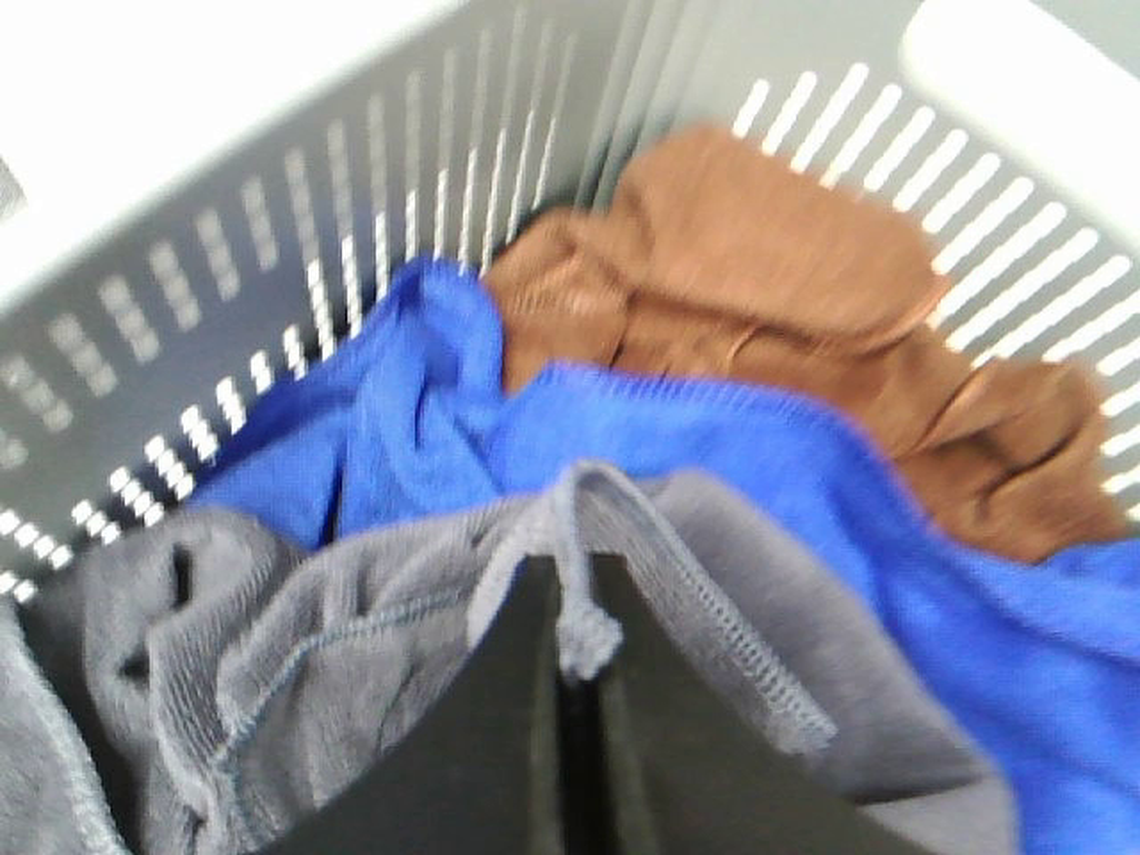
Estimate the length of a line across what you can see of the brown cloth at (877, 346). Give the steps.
Real size ≈ 17.5 cm
Edge pixels: (527, 229), (1101, 422)
Size in pixels = √((1101 − 527)² + (422 − 229)²) = 606 px
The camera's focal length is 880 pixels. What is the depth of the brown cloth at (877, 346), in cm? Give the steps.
Distance = focal length × real size / size in pixels = 880 × 17.5 / 606 = 25.4 cm
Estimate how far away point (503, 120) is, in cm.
22.4
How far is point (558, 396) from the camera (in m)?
0.233
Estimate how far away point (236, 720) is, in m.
0.187
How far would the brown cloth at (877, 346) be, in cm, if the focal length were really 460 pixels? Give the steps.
Distance = focal length × real size / size in pixels = 460 × 17.5 / 606 = 13.3 cm
